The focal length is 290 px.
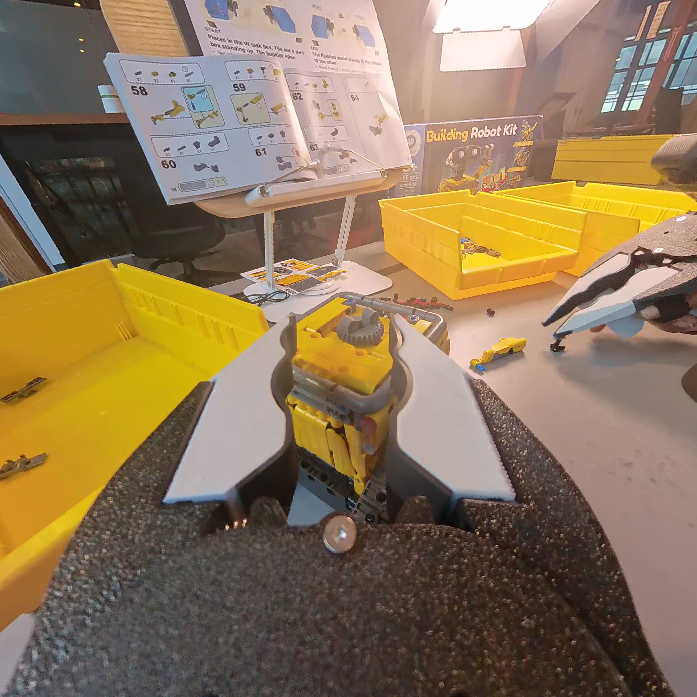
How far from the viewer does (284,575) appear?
0.047 metres

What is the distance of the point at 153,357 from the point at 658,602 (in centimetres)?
47.3

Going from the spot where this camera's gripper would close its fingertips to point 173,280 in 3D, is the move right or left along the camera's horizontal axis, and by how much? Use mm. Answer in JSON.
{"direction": "left", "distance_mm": 179}

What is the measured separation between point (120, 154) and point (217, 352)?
154.9 centimetres

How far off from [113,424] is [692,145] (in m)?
0.539

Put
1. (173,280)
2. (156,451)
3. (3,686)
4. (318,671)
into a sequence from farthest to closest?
(173,280)
(3,686)
(156,451)
(318,671)

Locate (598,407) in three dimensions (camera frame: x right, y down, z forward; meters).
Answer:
(0.225, 0.053, 0.263)

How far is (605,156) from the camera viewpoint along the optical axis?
0.807 metres

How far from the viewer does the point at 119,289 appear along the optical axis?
37.4 centimetres

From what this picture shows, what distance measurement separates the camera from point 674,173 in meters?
0.244

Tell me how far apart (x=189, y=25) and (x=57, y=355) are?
1.263 feet

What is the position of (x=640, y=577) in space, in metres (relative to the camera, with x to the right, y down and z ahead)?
(0.164, 0.128, 0.164)

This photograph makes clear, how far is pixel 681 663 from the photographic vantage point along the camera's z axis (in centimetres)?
13.8

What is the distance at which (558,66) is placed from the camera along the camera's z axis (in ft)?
1.963

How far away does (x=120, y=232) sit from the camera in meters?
2.608

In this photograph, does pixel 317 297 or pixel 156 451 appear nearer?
pixel 156 451

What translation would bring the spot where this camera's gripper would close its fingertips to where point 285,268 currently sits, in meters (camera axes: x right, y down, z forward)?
(-0.129, -0.150, 0.449)

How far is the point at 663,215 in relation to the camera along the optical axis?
0.504 m

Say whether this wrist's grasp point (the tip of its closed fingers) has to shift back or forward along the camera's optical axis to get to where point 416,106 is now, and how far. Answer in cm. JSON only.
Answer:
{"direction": "forward", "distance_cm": 43.5}

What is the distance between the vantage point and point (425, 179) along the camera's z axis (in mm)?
636

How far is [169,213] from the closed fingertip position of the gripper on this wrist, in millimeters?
2274

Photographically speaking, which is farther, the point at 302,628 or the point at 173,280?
the point at 173,280

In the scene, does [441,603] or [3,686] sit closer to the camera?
[441,603]

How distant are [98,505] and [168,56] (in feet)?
1.378

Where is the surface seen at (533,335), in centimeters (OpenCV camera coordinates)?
(22.8, -1.5, 35.9)

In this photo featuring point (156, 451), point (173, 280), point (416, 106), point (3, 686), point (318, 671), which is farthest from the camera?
point (416, 106)

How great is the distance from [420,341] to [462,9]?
78.2 cm
